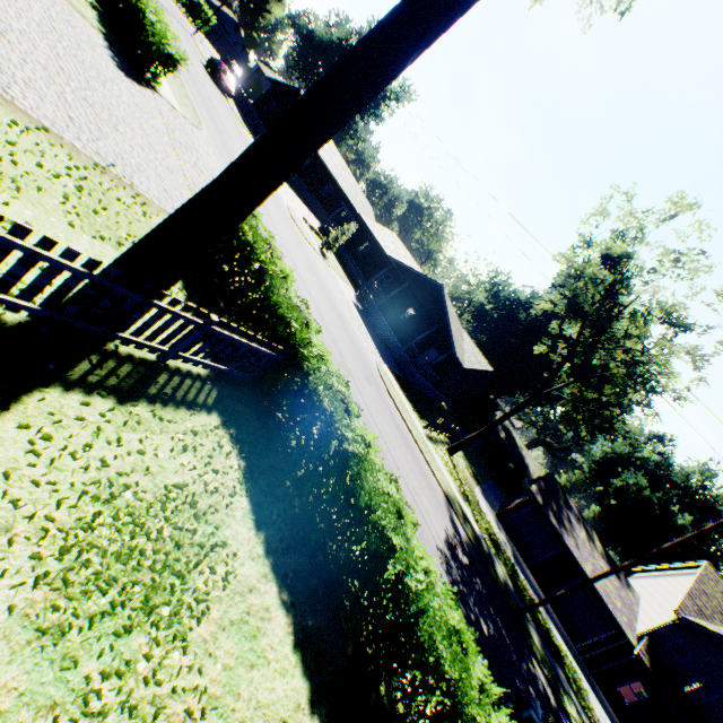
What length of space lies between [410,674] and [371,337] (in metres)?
22.0

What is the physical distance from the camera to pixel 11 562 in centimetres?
317

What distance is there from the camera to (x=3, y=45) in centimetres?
768

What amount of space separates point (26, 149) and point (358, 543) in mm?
9117

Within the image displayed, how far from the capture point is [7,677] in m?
2.78

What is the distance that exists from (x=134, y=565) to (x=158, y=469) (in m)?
1.29

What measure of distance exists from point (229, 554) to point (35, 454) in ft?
8.93

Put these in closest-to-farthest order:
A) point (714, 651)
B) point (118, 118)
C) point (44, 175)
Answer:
point (44, 175) → point (118, 118) → point (714, 651)

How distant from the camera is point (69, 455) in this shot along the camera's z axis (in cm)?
408

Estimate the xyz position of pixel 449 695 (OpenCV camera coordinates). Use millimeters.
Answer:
(1254, 4783, 5180)

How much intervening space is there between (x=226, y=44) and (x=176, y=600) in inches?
3359

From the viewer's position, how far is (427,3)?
3.97 metres

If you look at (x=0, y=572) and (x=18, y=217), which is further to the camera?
(x=18, y=217)

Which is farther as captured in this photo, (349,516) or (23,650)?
(349,516)

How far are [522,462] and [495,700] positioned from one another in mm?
57306

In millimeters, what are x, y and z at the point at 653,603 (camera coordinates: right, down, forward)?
(21319, 17690, 26391)

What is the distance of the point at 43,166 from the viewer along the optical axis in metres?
6.45

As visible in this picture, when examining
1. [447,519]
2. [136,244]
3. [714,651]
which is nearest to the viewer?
[136,244]

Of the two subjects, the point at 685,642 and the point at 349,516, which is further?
the point at 685,642

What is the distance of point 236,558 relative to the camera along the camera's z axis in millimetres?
5223

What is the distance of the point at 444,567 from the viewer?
40.3 ft

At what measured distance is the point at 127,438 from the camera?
4.82 meters

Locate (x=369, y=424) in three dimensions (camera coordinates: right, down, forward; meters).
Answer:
(0.34, 2.50, 14.40)
